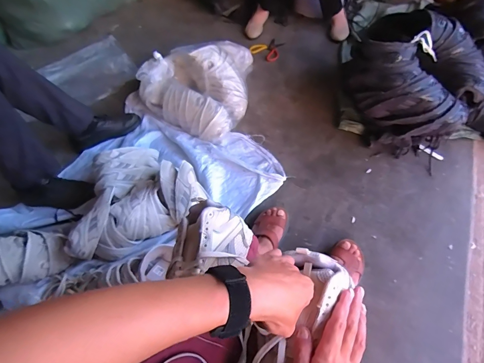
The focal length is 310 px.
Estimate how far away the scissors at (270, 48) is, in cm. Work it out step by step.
Edge pixels: (251, 46), (277, 58)
Physical size across the view ≈ 14.2 cm
Apparent size = √((277 − 251)² + (58 − 46)²) = 29 px
Distance = focal length × physical size / apparent size = 310 × 14.2 / 29 = 151.8 cm
